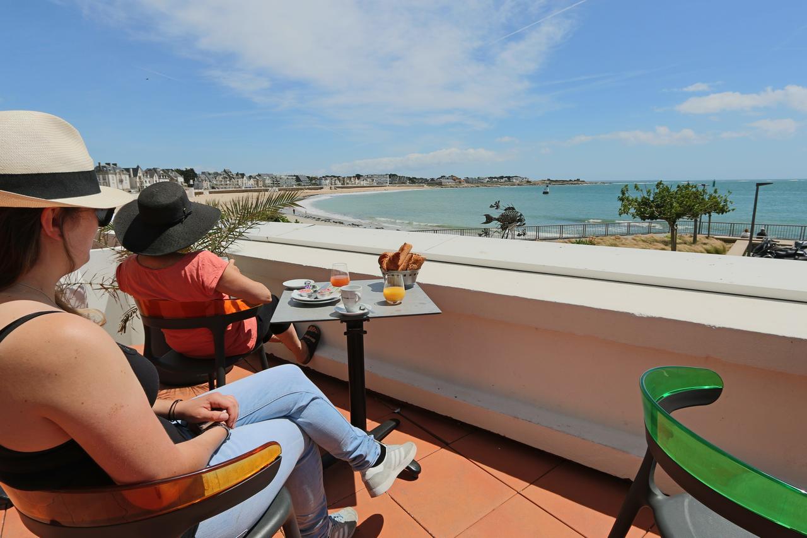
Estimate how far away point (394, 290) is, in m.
1.93
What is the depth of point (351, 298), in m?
1.78
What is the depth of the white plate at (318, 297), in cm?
195.4
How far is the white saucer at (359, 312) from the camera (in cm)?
180.0
